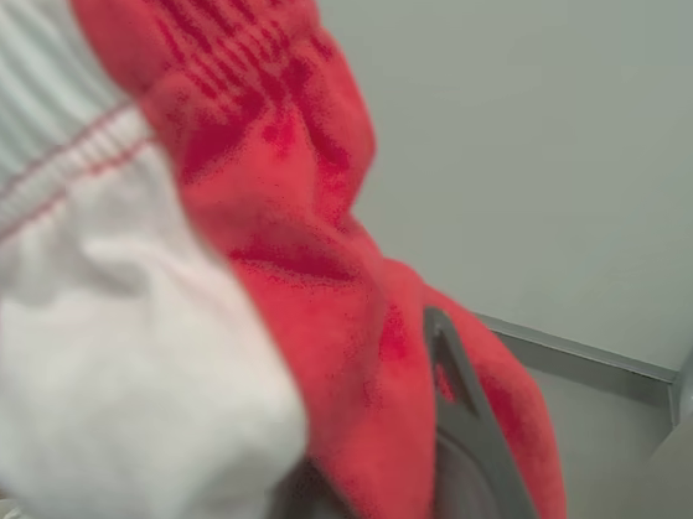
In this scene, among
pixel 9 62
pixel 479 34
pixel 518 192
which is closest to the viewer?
pixel 9 62

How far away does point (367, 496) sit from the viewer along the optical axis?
0.07 meters

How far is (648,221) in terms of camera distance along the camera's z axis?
61.0 centimetres

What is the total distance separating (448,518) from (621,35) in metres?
0.57

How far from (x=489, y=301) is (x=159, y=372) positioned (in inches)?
27.45

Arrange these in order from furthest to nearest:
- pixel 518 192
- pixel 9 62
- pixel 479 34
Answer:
1. pixel 518 192
2. pixel 479 34
3. pixel 9 62

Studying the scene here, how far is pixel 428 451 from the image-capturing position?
7.5 cm

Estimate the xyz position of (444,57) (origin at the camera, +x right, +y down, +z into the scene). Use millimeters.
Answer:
(97, -198, 594)

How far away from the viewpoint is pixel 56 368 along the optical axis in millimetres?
63

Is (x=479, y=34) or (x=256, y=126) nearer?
(x=256, y=126)

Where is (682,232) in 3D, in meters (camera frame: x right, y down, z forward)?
(0.346, -0.028, 0.605)

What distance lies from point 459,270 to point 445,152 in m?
0.15

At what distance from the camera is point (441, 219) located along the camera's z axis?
2.274ft

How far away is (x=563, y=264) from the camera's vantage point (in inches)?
26.42

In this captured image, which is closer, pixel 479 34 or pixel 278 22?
pixel 278 22

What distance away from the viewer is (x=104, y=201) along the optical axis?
6.5 centimetres

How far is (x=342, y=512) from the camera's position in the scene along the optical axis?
0.07m

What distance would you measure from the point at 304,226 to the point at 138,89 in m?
0.02

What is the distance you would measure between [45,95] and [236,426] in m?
0.04

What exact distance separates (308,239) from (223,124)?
16mm

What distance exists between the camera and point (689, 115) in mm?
544

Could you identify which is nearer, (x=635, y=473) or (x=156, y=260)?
(x=156, y=260)

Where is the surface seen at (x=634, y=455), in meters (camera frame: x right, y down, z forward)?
(0.337, 0.230, 0.687)
